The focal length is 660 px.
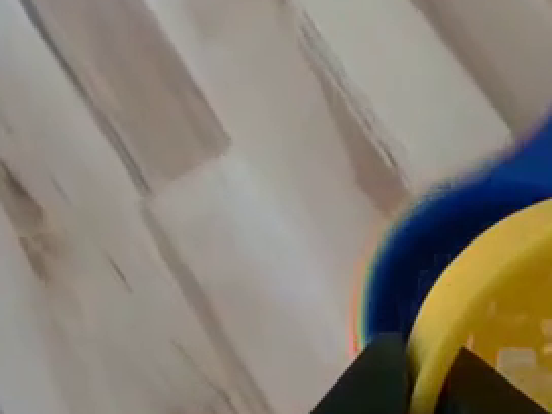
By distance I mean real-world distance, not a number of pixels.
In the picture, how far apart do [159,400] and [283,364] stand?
4.5cm

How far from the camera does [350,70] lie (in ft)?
0.837

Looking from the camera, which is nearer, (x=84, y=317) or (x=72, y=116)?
(x=84, y=317)

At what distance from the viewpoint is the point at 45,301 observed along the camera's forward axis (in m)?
0.251

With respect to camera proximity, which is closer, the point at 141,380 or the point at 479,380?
the point at 479,380

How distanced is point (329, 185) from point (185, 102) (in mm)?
68

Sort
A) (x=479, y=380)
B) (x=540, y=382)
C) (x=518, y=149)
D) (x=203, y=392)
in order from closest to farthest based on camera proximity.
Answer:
(x=479, y=380)
(x=540, y=382)
(x=518, y=149)
(x=203, y=392)

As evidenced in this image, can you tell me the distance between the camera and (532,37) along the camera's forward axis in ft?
0.800

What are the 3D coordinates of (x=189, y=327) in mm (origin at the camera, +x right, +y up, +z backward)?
(-30, -43, -237)

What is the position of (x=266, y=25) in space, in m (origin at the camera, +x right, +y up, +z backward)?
(-0.003, 0.072, -0.269)

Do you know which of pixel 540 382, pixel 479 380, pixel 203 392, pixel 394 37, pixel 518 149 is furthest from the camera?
pixel 394 37

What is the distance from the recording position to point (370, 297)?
17.0 centimetres

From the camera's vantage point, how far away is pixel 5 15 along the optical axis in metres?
0.296

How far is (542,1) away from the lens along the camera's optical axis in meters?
0.248

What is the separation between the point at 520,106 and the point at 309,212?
8.7cm

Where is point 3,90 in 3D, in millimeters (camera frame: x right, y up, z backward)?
(-109, 47, -285)

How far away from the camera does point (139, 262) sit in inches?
9.78

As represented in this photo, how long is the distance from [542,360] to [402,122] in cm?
14.0

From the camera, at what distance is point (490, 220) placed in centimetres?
17.6

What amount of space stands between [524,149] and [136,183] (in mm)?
147

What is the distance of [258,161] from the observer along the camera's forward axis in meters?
0.251

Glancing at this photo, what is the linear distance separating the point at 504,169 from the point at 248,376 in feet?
0.370

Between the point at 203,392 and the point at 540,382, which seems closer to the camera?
the point at 540,382
